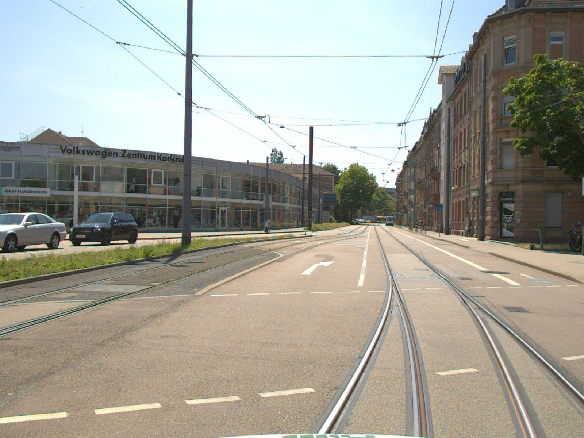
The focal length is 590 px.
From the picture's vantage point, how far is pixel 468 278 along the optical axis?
16.5 m

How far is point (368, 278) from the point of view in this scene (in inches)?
625

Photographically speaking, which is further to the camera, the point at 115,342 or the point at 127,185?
the point at 127,185

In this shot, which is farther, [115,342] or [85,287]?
[85,287]

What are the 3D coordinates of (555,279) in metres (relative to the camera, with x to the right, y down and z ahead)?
(7.84, 1.72, 17.47)

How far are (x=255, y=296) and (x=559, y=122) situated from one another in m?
27.9

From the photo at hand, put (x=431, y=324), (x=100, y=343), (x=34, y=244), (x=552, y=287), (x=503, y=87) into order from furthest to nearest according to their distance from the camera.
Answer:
(x=503, y=87)
(x=34, y=244)
(x=552, y=287)
(x=431, y=324)
(x=100, y=343)

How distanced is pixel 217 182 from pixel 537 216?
109 ft

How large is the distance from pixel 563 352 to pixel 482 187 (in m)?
36.9

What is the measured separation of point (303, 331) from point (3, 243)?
58.5 feet

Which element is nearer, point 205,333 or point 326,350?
point 326,350

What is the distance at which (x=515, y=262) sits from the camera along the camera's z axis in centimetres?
2389

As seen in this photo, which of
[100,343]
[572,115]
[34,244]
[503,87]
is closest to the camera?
[100,343]

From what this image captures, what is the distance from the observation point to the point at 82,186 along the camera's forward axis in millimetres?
57508

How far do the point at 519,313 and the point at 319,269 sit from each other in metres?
8.36

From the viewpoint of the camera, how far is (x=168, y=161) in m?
57.4

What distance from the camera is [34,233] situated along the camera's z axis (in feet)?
79.0

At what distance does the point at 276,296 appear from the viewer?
11551 mm

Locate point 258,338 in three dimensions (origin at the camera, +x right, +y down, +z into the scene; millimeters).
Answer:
(-427, 1468, 7606)

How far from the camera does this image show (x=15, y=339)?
7.16 m

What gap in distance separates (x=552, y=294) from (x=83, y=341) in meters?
10.9

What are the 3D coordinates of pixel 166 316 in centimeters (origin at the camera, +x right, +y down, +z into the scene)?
(-191, 141, 897)

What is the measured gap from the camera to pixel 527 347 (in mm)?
7516
